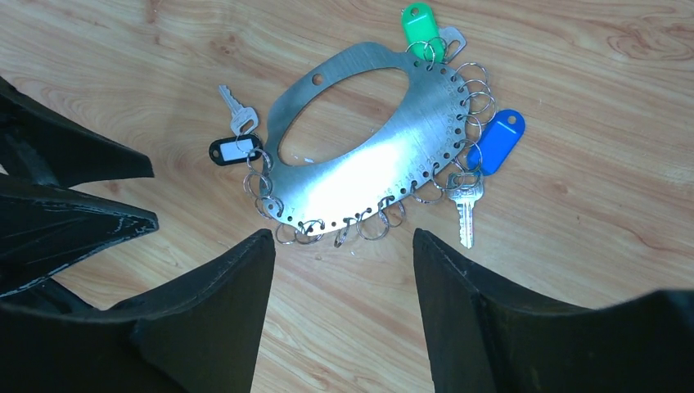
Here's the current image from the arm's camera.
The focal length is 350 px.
Query: If this photo were flipped left-to-right, would the green tag at (419,21) be to the right or left of the black tag at (233,150)?
Result: left
Query: Viewed in portrait after an anticlockwise quarter-turn, does the blue tag at (499,141) lie toward the top or bottom?
Result: top
Query: If crop_x is updated from the black tag at (233,150)'s center x to the green tag at (419,21)'s center x, does the crop move toward the left or right?
Result: right
